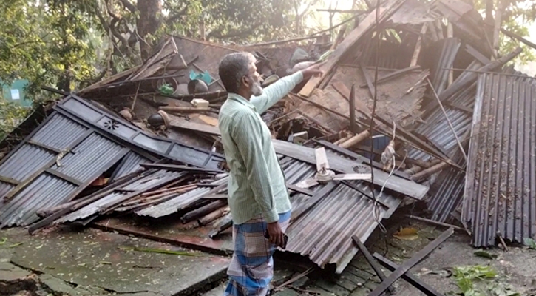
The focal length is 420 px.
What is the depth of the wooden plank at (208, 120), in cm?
797.3
